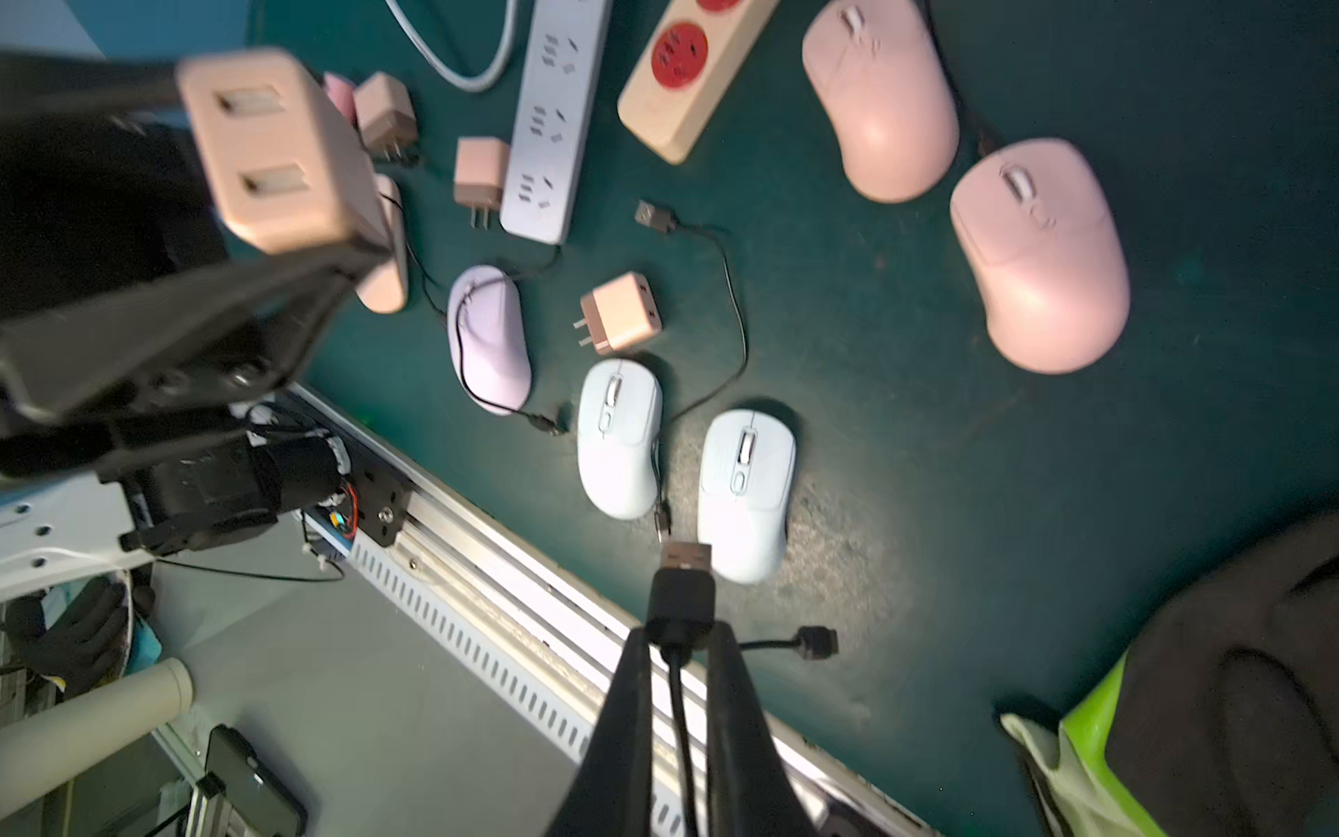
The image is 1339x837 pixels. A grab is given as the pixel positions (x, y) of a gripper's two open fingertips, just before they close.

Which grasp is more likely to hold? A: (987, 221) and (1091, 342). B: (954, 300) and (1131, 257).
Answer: B

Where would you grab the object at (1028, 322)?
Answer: [[952, 295], [1124, 225]]

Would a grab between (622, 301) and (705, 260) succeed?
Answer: No

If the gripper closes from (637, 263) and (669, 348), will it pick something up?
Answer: Yes

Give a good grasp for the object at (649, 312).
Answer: [[631, 269], [646, 359]]

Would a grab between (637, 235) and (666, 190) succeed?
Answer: Yes

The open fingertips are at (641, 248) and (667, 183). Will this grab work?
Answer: Yes

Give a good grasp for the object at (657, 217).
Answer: [[648, 246], [671, 191]]

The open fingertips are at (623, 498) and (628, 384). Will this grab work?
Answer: No

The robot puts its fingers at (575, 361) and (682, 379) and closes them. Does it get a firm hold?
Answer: No

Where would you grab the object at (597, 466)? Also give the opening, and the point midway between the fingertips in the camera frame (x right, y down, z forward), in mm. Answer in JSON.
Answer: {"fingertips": [[575, 452], [684, 455]], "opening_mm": 90, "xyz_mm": [-30, 39, 346]}

